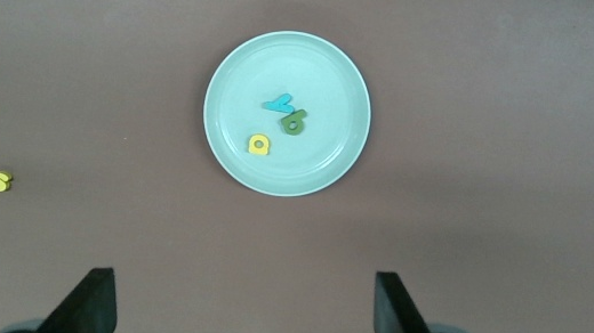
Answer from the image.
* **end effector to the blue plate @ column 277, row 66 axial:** 38 cm
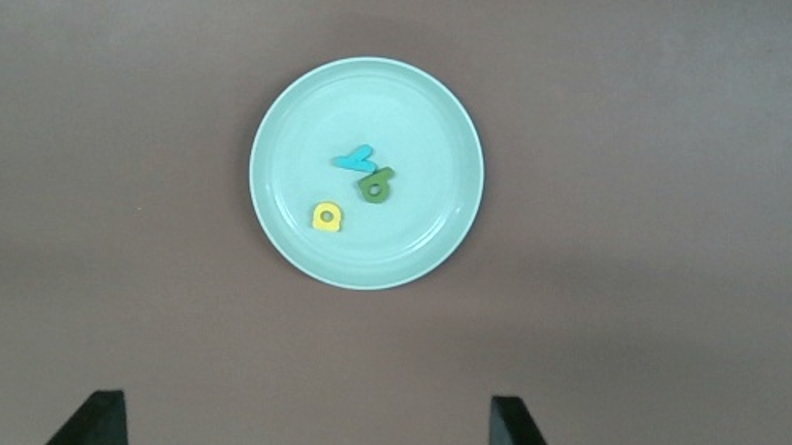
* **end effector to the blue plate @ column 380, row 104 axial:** 38 cm
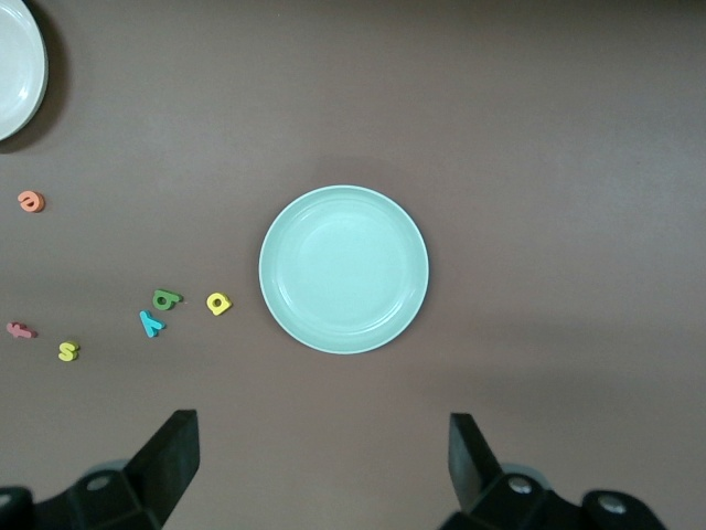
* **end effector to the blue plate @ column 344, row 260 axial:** 36 cm
